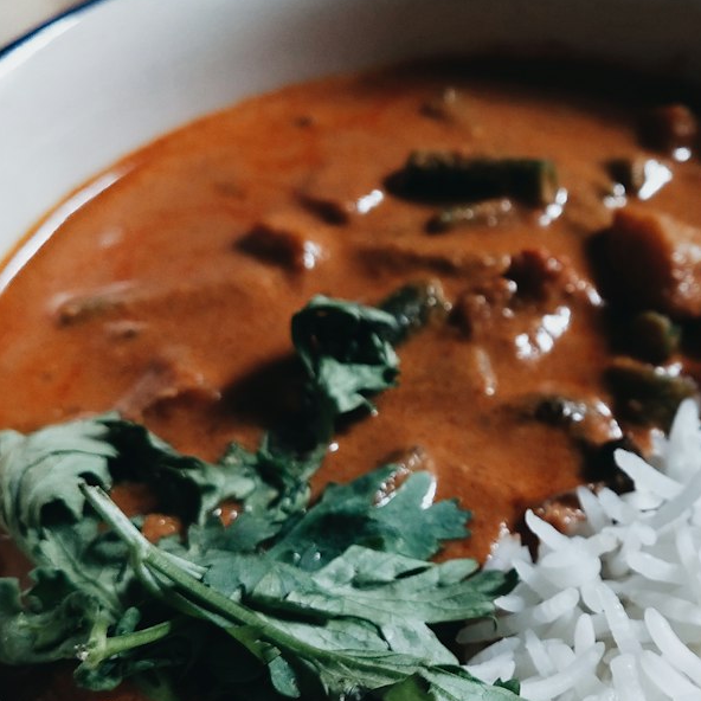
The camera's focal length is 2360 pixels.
the okra piece seen at x=475, y=179 depth estimate = 0.41 metres
Euclidean the okra piece seen at x=475, y=179–the spot at pixel x=431, y=378 = 0.05 metres
point-to-point distance the spot at pixel x=686, y=551–the spot at pixel x=475, y=178 = 0.09 metres
which nearer the spot at pixel x=686, y=551 or the spot at pixel x=475, y=178 = the spot at pixel x=686, y=551
depth to the spot at pixel x=699, y=274 = 0.39 metres
